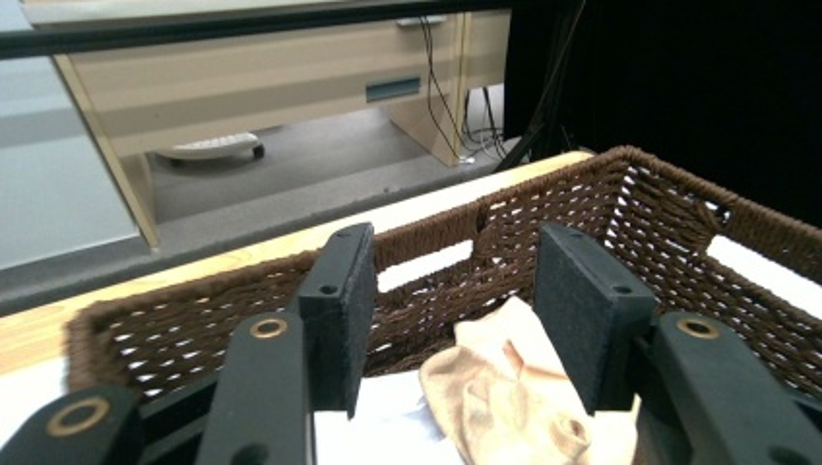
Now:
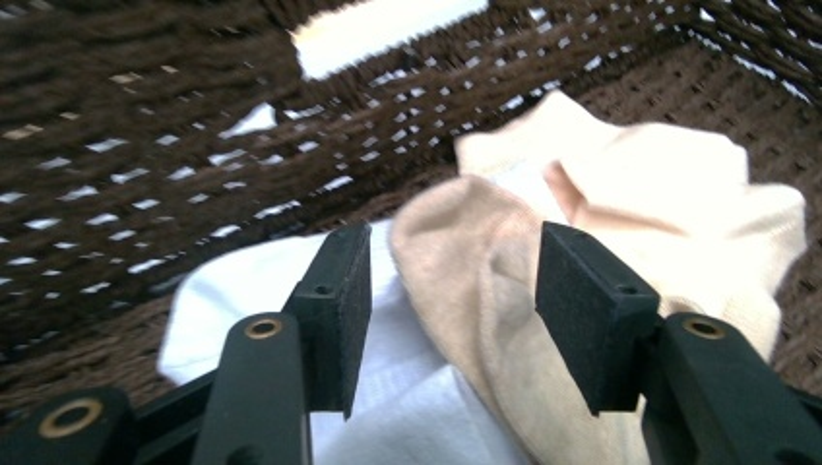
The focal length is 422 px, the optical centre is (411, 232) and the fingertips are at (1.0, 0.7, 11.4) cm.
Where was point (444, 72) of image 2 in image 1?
[448, 289]
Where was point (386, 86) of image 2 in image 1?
[417, 296]
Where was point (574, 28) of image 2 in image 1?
[520, 265]
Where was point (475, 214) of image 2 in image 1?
[463, 367]
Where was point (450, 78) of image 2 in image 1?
[451, 292]
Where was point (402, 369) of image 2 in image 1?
[420, 444]
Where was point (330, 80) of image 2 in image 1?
[390, 293]
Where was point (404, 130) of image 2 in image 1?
[424, 318]
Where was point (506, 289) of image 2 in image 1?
[475, 401]
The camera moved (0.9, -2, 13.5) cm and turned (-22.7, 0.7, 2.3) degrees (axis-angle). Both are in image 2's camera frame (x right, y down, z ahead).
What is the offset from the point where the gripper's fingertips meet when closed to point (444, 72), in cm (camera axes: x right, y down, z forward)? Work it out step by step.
Match in image 1: (448, 289)
Lens distortion: small
With the camera's turn undone = (448, 289) rotated by (22.7, -0.7, -2.3) degrees = (443, 117)
Disparity in y = 117 - 72 = 45 px
Pixels from centre = 117 - 232 = -115 px
Depth = (focal length * move down - pixels from centre * move ahead) / disparity = (422 * (-2) - (-115) * 13.5) / 45 = (-844 - (-1552.5)) / 45 = 708.5 / 45 = 15.7 cm
Right of the camera = (x - centre x) * depth / focal length = (444 - 411) * 15.7 / 422 = 1.2 cm
Down from the camera = (y - centre y) * depth / focal length = (72 - 232) * 15.7 / 422 = -6.0 cm
Offset = (right, down, depth) - fingertips = (1.2, -6.0, 15.7) - (1.0, 0.7, 11.4) = (0.2, -6.7, 4.3) cm
Between the fingers? no
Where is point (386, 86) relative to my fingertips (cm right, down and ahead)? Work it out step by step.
Match in image 1: (417, 296)
Lens distortion: small
With the camera's turn undone = (417, 296) rotated by (22.7, -0.7, -2.3) degrees = (411, 126)
Disparity in y = 126 - 86 = 40 px
Pixels from centre = 126 - 232 = -106 px
Depth = (focal length * move down - pixels from centre * move ahead) / disparity = (422 * (-2) - (-106) * 13.5) / 40 = (-844 - (-1431)) / 40 = 587 / 40 = 14.7 cm
Right of the camera = (x - centre x) * depth / focal length = (386 - 411) * 14.7 / 422 = -0.9 cm
Down from the camera = (y - centre y) * depth / focal length = (86 - 232) * 14.7 / 422 = -5.1 cm
Offset = (right, down, depth) - fingertips = (-0.9, -5.1, 14.7) - (1.0, 0.7, 11.4) = (-1.9, -5.8, 3.3) cm
Between the fingers? no
